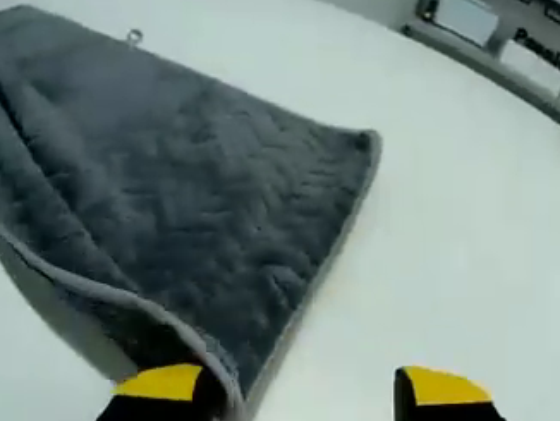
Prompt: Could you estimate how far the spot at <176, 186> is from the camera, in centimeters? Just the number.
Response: 23.3

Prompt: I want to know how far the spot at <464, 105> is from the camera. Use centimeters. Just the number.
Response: 57.1

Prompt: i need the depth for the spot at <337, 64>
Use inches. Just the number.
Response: 20.7

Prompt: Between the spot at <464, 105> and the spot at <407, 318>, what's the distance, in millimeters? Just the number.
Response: 510

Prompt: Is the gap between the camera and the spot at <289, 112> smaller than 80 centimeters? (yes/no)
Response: Yes.

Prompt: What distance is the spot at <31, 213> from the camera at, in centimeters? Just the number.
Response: 18.8

